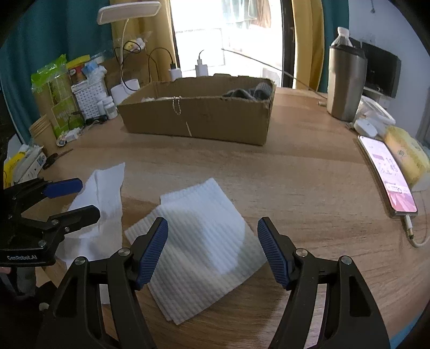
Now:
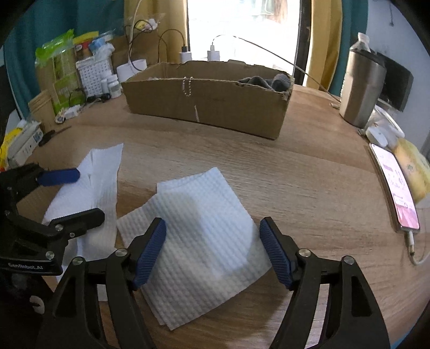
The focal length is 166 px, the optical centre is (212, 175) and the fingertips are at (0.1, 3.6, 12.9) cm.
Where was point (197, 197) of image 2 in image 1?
[196, 206]
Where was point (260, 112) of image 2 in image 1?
[245, 122]
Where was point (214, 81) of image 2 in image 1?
[201, 98]
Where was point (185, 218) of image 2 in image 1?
[186, 224]
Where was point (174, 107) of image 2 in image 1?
[167, 125]
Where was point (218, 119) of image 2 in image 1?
[209, 132]
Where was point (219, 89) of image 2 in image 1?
[206, 105]
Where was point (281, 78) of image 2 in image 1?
[262, 87]
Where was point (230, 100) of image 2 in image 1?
[217, 113]
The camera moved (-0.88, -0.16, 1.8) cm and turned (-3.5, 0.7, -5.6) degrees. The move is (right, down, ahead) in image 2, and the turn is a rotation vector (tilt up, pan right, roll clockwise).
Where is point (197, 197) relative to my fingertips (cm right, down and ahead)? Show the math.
Match in image 1: (196, 206)
Lens distortion: small
Without the rotation = (196, 206) rotated by (3.5, -0.7, 5.6) degrees = (192, 194)
Shift in x = 192 − 197 = -5 px, too small to triangulate
Estimated depth ≈ 13.7 cm
Right of the camera = (x − centre x) × depth / focal length = (197 − 212) × 13.7 / 166 = -1.2 cm
Down from the camera = (y − centre y) × depth / focal length = (197 − 175) × 13.7 / 166 = 1.8 cm
Offset = (right, down, depth) − fingertips = (-1.2, 1.8, 13.7) − (0.1, 3.6, 12.9) = (-1.3, -1.8, 0.8) cm
Between the fingers? maybe
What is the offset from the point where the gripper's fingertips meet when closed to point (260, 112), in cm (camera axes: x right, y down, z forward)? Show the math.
Match in image 1: (245, 122)
Lens distortion: too large to triangulate
Estimated depth ≈ 17.4 cm
Right of the camera ≈ 5.5 cm
Down from the camera ≈ -7.1 cm
Offset = (right, down, depth) − fingertips = (5.5, -7.1, 17.4) − (0.1, 3.6, 12.9) = (5.4, -10.7, 4.5) cm
Between the fingers? no
